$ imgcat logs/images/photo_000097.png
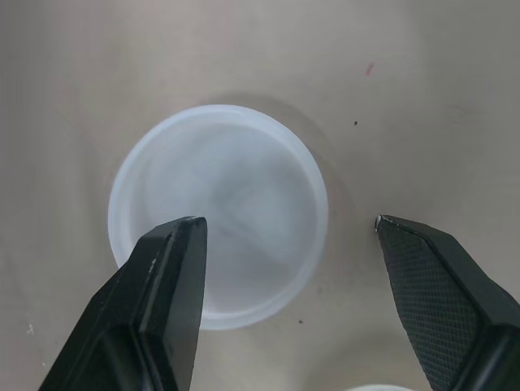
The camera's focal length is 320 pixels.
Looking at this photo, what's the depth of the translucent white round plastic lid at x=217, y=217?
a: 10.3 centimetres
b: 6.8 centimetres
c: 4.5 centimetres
a
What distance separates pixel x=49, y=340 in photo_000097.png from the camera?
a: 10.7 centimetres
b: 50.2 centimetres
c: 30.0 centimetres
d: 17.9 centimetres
a
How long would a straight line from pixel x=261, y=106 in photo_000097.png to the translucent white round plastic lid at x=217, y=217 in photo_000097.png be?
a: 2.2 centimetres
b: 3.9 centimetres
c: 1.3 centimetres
b
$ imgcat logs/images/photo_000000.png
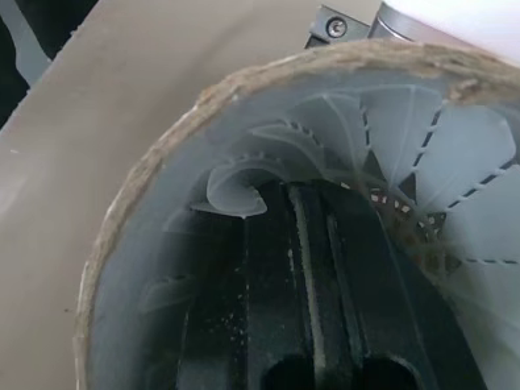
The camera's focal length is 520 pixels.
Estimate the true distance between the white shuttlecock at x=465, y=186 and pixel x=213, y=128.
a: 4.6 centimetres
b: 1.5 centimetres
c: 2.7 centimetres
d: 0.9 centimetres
a
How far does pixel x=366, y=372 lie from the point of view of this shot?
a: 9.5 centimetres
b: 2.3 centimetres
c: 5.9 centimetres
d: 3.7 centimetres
c
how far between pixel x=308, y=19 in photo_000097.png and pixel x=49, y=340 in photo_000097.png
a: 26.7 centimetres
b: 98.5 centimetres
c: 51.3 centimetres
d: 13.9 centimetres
d
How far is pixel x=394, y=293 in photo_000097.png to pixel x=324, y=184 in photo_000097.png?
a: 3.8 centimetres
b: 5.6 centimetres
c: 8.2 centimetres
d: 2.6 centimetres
a
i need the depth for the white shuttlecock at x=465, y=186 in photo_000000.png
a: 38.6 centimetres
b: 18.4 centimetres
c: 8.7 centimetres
c
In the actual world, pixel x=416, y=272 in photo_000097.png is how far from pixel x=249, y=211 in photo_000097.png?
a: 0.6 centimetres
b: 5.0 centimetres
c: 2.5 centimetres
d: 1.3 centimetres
b
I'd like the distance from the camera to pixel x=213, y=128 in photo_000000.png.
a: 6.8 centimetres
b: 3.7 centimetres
a
